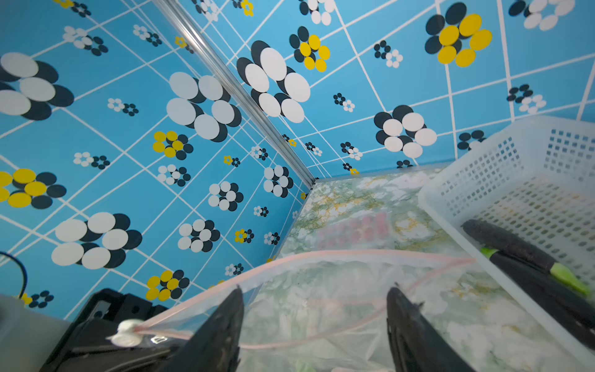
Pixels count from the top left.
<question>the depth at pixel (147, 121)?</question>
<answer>22.2 in.</answer>
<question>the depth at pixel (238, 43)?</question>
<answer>24.3 in.</answer>
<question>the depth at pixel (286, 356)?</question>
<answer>19.0 in.</answer>
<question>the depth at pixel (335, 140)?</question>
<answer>28.7 in.</answer>
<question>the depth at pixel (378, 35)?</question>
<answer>18.0 in.</answer>
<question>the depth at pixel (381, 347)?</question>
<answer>15.1 in.</answer>
